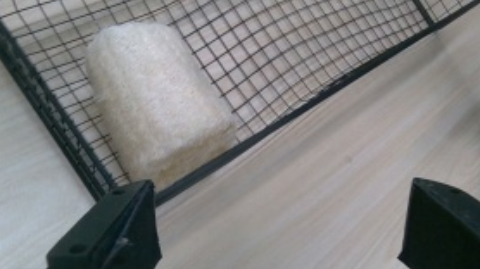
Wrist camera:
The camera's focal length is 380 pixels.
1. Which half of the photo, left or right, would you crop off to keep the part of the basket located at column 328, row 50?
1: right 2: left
2
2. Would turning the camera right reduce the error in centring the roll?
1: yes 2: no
2
